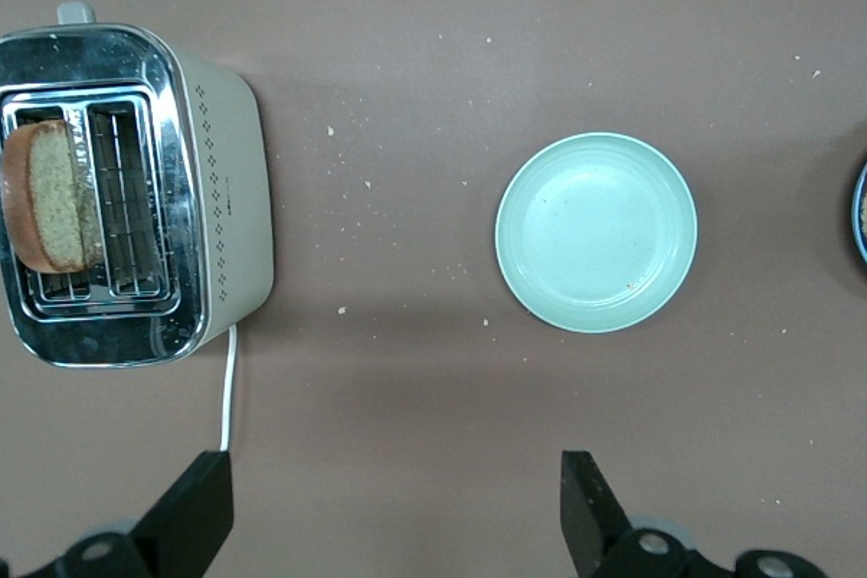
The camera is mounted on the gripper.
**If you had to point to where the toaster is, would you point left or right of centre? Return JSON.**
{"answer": "left"}

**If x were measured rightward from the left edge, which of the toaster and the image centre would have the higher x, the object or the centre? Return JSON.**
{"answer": "the centre"}

